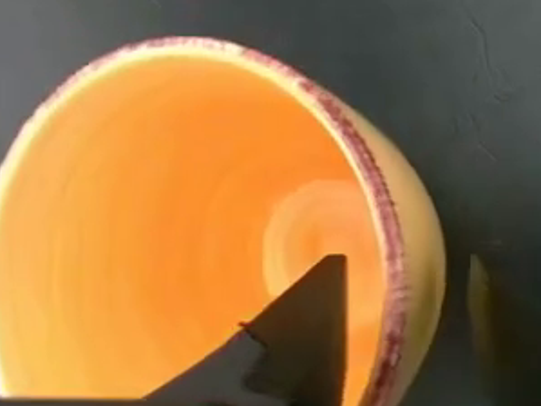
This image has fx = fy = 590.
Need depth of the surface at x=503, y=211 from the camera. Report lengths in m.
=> 0.178m
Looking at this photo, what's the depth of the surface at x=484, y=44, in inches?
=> 7.0in
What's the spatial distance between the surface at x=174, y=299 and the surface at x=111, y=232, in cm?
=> 2.4cm
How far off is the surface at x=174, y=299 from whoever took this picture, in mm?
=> 151mm
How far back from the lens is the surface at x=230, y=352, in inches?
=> 2.7in
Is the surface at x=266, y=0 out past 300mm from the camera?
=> no
